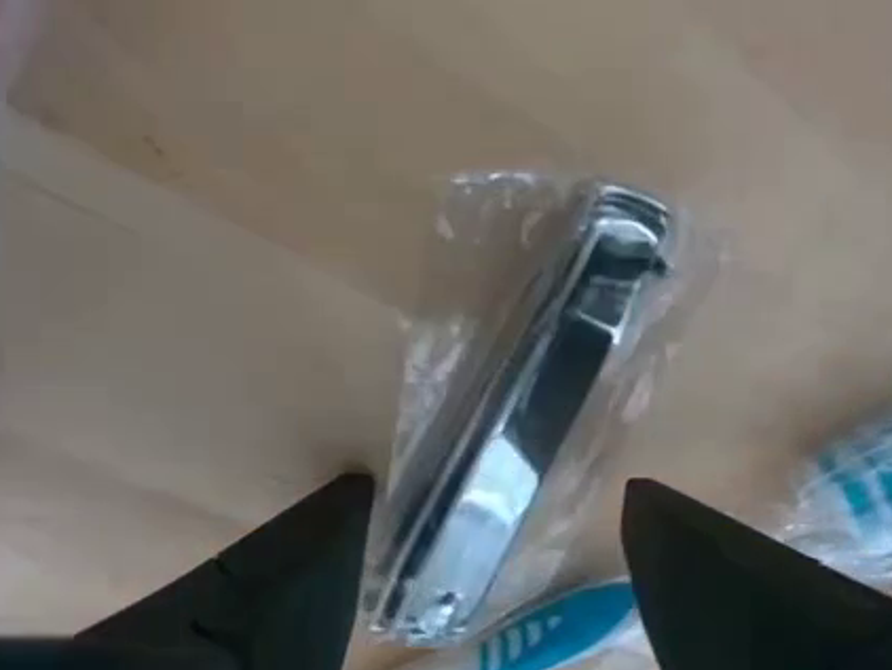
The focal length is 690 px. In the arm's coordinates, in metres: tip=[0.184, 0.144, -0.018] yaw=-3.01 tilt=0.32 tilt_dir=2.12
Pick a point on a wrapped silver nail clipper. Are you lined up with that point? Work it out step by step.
Wrapped silver nail clipper: at (510, 434)
Where the gripper would land: (506, 501)
Gap right in the image ≈ -0.005 m
Gap up in the image ≈ 0.027 m
Image right, in the arm's axes = (cos(yaw), sin(yaw)) = (cos(-3.01), sin(-3.01)) = (-0.991, -0.131)
Image up, in the arm's axes = (-sin(yaw), cos(yaw)) = (0.131, -0.991)
Move = gap right · image right + gap up · image up = -0.005 · (-0.991, -0.131) + 0.027 · (0.131, -0.991) = (0.008, -0.026) m
New position = tip + move = (0.184, 0.144) + (0.008, -0.026) = (0.192, 0.118) m
Distance to move = √(0.008² + (-0.026)²) = 0.027 m
Lined up (within 0.02 m)? 0.027 ≥ 0.02, so no
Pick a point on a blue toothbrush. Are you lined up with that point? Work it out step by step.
Blue toothbrush: at (542, 630)
Where the gripper would land: (506, 501)
Gap right in the image ≈ 0.004 m
Gap up in the image ≈ -0.018 m
Image right, in the arm's axes = (cos(yaw), sin(yaw)) = (cos(-3.01), sin(-3.01)) = (-0.991, -0.131)
Image up, in the arm's axes = (-sin(yaw), cos(yaw)) = (0.131, -0.991)
Move = gap right · image right + gap up · image up = 0.004 · (-0.991, -0.131) + (-0.018) · (0.131, -0.991) = (-0.006, 0.017) m
New position = tip + move = (0.184, 0.144) + (-0.006, 0.017) = (0.178, 0.161) m
Distance to move = √((-0.006)² + 0.017²) = 0.018 m
Lined up (within 0.02 m)? 0.018 < 0.02, so yes
